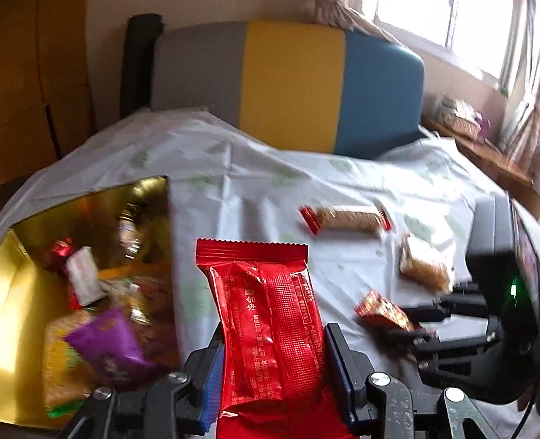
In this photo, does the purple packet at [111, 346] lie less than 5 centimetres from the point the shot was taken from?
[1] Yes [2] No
[2]
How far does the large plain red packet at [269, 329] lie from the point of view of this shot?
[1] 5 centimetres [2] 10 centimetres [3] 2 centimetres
[2]
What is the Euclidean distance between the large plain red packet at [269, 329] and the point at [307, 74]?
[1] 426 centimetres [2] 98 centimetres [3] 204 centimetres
[2]
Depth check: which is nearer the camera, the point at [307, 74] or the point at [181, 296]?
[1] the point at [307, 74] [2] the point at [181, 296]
[2]
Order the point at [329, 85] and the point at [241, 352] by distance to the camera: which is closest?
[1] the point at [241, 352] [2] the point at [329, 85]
[1]
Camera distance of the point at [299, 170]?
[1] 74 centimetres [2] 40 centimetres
[2]
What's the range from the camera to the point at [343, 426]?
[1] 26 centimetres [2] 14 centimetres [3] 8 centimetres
[3]
